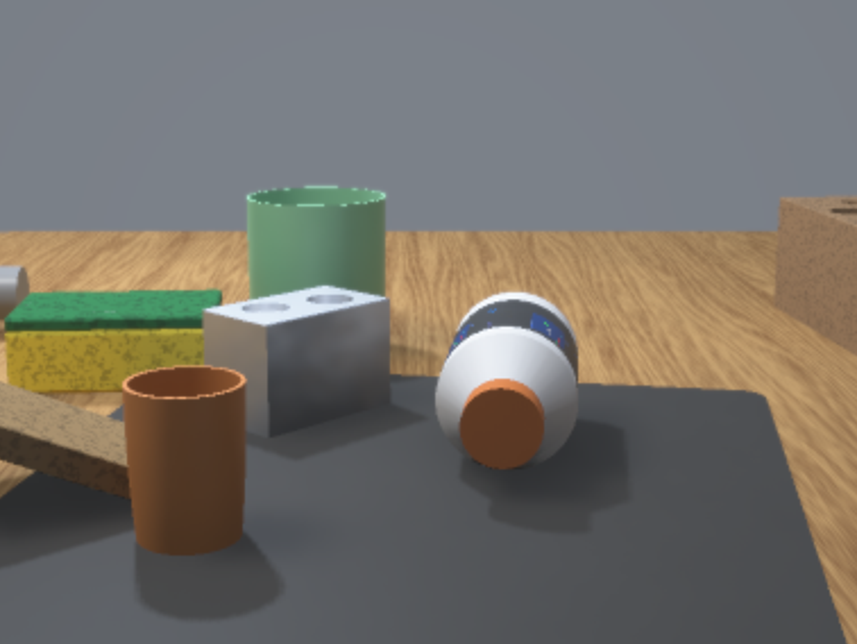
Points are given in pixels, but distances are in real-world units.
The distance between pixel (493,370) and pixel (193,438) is 0.122 meters.
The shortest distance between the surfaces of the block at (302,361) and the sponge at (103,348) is 0.031 meters.
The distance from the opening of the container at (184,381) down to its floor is 0.051 meters.
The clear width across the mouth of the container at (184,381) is 0.037 meters.
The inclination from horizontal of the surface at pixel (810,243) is 90 degrees.
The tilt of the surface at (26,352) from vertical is 0 degrees.
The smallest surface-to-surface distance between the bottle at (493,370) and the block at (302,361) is 0.030 meters.
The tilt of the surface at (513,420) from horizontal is 90 degrees.
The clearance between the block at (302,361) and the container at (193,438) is 0.086 meters.
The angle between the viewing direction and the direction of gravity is 77 degrees.
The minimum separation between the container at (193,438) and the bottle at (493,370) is 0.079 meters.
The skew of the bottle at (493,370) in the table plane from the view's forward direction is 6 degrees.
